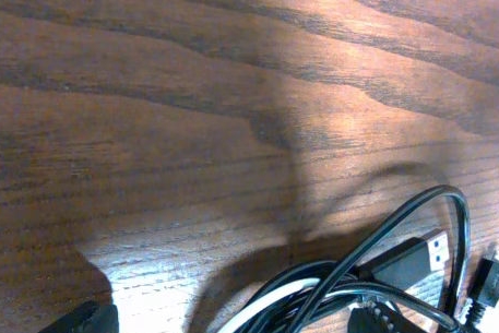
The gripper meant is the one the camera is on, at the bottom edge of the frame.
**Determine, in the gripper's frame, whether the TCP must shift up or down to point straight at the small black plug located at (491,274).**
down

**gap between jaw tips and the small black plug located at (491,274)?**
roughly 14.2 cm

